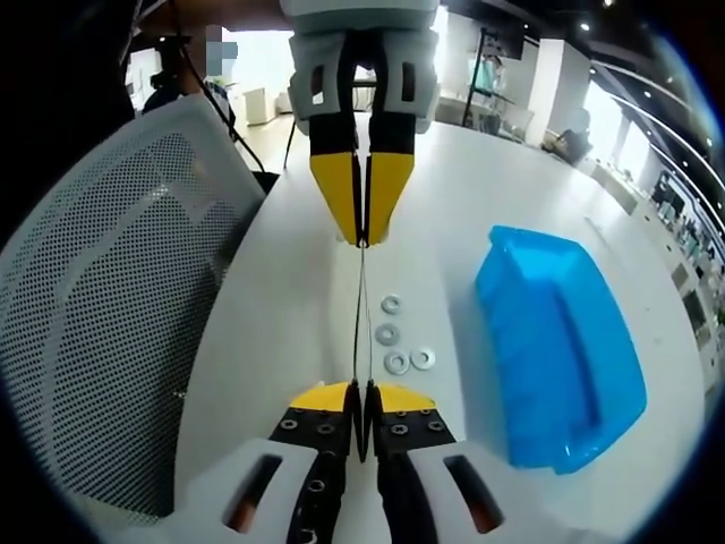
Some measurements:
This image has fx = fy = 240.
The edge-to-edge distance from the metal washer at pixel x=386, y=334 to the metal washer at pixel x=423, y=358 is 12 mm.
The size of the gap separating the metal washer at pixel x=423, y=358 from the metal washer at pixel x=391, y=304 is 30 mm.
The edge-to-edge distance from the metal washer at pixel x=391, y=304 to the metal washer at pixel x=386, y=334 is 9 mm.
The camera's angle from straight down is 42°.
